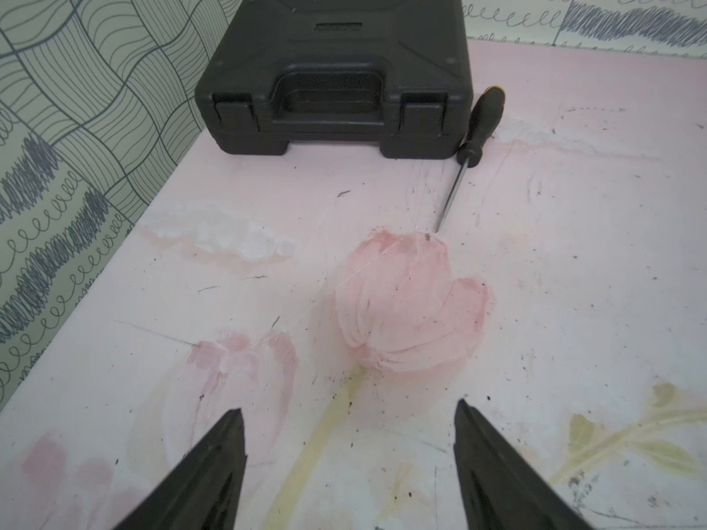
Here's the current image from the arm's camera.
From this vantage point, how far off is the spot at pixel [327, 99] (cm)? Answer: Close to 25.6 cm.
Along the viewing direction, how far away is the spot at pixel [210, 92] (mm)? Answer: Its depth is about 244 mm.
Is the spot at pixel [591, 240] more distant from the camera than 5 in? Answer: Yes
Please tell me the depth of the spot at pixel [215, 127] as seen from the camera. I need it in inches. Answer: That's 10.4 in.
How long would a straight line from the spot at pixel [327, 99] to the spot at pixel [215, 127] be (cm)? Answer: Straight line: 10.4 cm.
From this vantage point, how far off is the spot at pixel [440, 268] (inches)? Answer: The depth is 9.0 in.
